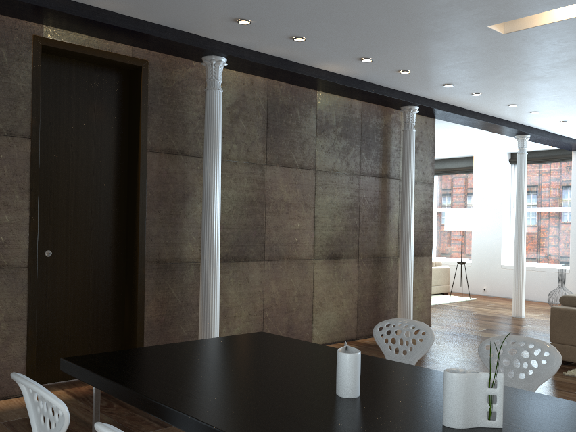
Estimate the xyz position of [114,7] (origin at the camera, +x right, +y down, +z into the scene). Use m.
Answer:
(-1.31, -1.58, 4.62)

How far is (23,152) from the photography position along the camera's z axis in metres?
4.69

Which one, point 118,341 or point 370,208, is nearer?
point 118,341

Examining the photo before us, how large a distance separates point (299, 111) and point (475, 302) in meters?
6.42

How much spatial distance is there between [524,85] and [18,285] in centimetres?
550

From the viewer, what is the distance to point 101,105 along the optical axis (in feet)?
17.6

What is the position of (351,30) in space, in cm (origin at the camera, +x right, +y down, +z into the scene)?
(53, -153, 498)

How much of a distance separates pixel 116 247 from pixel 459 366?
3.52 meters

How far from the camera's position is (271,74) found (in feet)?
19.9

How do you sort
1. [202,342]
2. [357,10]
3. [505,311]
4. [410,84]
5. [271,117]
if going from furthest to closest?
[505,311] > [410,84] > [271,117] > [357,10] > [202,342]

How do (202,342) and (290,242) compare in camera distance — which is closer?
(202,342)

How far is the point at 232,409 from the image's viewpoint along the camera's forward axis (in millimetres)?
2039

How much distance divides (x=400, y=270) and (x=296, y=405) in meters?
5.56

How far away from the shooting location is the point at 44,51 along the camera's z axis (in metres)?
4.98

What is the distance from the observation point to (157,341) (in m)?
5.45

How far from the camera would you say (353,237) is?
7194 millimetres

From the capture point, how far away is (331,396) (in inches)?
87.0

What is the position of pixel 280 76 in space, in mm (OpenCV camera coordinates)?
(-78, -1422, 6170)

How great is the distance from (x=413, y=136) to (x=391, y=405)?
5.76 metres

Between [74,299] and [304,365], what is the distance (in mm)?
3129

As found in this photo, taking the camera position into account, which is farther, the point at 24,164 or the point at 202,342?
the point at 24,164

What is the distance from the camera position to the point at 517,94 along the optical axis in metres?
7.10

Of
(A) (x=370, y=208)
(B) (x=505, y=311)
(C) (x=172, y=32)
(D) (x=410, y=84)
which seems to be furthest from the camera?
(B) (x=505, y=311)
